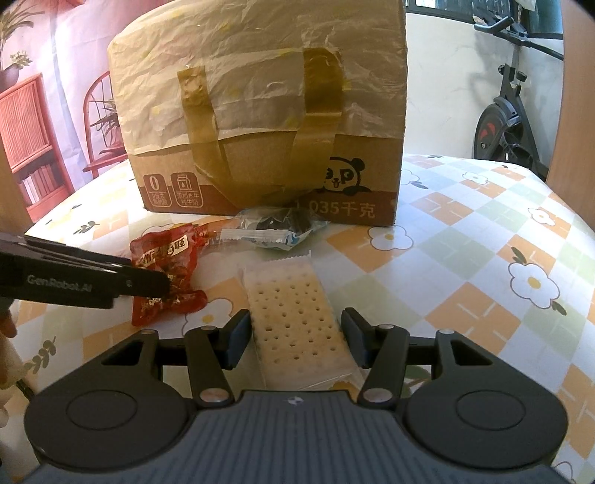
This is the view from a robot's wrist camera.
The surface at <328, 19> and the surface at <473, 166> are 33.7cm apart.
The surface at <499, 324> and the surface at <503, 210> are 17.6cm apart.
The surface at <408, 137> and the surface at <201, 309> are 158.0cm apart.
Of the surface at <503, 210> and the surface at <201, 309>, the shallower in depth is the surface at <201, 309>.
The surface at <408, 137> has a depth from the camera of 141.3cm.
